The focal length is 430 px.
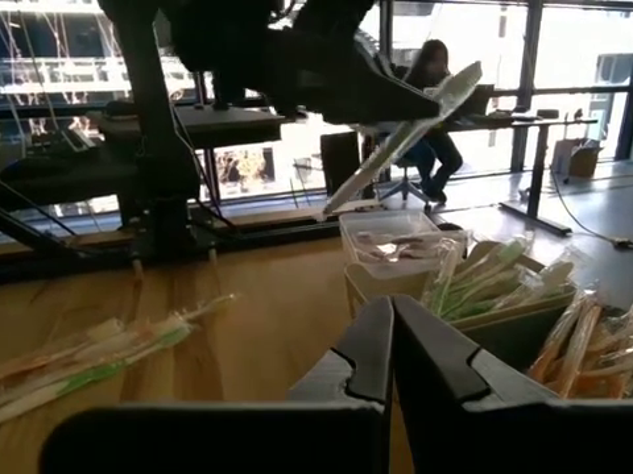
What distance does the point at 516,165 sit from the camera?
394.9cm

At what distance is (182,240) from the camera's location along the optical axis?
26.74 inches

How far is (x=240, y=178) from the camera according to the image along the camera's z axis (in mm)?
3646

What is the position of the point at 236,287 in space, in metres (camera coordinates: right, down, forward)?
(-0.104, 0.068, 0.582)

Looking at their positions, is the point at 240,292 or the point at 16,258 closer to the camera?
the point at 240,292

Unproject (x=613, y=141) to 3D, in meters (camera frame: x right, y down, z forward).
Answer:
(3.262, -1.051, 4.384)

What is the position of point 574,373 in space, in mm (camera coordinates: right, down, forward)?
(179, 95, 280)

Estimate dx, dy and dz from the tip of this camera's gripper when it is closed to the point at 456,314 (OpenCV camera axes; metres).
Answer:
(0.117, 0.057, 0.299)

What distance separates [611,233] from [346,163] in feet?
6.427

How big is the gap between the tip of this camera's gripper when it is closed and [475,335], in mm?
245

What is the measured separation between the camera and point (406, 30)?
11.566 ft

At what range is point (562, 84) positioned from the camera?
404.2cm

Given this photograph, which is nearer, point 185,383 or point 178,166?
point 185,383

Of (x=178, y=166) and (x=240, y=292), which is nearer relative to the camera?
(x=240, y=292)

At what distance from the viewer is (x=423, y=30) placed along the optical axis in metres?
3.559

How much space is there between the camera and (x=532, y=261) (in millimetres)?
424

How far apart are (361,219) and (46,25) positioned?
349.8cm

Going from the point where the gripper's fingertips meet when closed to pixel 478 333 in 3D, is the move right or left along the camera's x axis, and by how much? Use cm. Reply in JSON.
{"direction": "right", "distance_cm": 10.5}

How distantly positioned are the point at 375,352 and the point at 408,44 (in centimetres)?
393.9

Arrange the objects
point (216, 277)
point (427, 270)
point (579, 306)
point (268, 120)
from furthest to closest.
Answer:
point (268, 120) > point (216, 277) > point (427, 270) > point (579, 306)

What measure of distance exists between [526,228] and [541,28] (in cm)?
218.6

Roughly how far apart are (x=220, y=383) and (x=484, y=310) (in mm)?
259

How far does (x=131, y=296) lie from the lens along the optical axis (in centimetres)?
57.4

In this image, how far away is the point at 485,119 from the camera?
8.134 ft

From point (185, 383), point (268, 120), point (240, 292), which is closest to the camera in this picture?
point (185, 383)

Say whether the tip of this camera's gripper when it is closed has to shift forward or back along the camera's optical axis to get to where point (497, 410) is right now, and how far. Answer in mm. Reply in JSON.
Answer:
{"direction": "back", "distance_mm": 58}

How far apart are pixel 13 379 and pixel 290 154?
3.303 m
